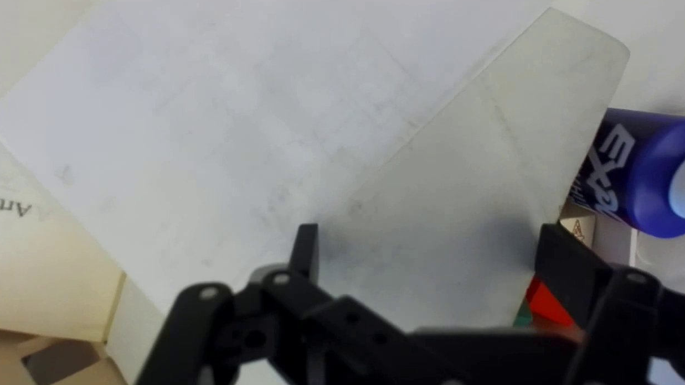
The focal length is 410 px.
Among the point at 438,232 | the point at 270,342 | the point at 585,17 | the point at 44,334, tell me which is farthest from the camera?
the point at 585,17

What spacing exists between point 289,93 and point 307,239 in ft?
0.217

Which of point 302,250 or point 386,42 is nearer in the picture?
point 302,250

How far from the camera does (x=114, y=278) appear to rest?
8.71 inches

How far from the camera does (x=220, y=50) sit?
6.74 inches

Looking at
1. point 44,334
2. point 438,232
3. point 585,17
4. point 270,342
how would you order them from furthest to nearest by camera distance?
point 585,17 > point 44,334 > point 438,232 > point 270,342

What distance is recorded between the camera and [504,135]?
16.9 centimetres

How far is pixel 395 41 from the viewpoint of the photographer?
0.561ft

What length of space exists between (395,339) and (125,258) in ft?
0.436

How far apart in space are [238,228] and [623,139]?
0.169m

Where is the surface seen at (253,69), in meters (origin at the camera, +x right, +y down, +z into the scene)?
(-0.037, -0.052, 0.171)

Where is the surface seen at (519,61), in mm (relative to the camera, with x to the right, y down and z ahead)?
(75, -56, 171)

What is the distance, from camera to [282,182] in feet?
0.559

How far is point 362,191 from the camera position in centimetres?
16.9

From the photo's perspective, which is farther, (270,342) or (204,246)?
(204,246)

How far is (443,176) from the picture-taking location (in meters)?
0.168

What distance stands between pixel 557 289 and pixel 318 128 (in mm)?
109

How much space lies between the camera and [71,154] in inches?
6.77

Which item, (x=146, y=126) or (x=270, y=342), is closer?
(x=270, y=342)

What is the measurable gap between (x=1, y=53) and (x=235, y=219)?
0.127m

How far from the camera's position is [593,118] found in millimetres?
169

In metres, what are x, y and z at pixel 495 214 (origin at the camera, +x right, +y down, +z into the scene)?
(0.063, 0.009, 0.166)

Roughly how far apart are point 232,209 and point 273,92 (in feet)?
0.171
